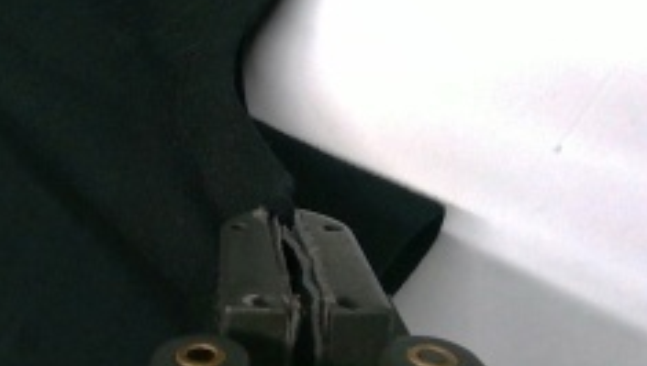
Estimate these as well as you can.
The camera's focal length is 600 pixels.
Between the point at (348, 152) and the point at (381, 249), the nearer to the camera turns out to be the point at (381, 249).
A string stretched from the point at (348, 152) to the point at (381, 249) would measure 36 millimetres.
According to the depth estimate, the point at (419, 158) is 164 millimetres from the camera.
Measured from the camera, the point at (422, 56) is 178 millimetres away.
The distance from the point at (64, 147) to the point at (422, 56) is 119 millimetres.
